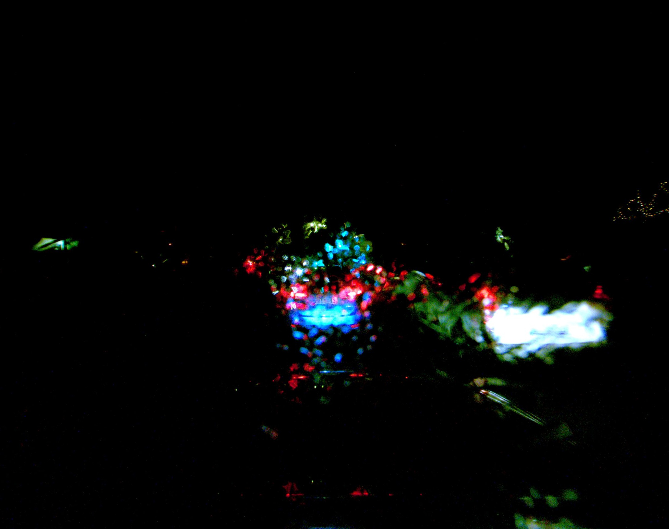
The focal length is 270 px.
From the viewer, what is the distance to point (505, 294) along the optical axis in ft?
11.8

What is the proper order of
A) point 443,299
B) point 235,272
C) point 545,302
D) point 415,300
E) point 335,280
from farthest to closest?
1. point 235,272
2. point 415,300
3. point 335,280
4. point 443,299
5. point 545,302

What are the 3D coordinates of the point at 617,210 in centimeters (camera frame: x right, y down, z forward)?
(1648, -311, 1572)

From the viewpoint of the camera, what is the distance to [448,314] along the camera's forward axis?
4761mm

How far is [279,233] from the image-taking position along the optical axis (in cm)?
1397

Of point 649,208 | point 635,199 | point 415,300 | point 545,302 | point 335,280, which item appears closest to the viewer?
point 545,302

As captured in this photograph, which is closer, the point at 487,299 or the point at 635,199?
the point at 487,299

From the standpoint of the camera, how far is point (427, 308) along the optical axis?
229 inches

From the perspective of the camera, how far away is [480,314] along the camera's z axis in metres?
3.63

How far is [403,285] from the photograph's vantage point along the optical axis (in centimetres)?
1512

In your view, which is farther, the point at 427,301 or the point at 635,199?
the point at 635,199

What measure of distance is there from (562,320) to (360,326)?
3091 mm

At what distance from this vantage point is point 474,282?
3872 millimetres

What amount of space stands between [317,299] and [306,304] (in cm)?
25

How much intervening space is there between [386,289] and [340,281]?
1022 centimetres

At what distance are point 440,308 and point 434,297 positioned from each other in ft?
1.47

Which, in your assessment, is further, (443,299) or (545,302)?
(443,299)

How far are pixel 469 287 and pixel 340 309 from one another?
2.39m

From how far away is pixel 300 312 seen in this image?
5400 mm

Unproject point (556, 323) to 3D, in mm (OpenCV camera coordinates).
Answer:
(2901, 758, 3536)

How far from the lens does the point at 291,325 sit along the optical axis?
17.2 ft

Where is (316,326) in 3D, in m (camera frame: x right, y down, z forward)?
(-0.35, 1.17, 5.29)

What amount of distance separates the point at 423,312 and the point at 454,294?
1988 millimetres
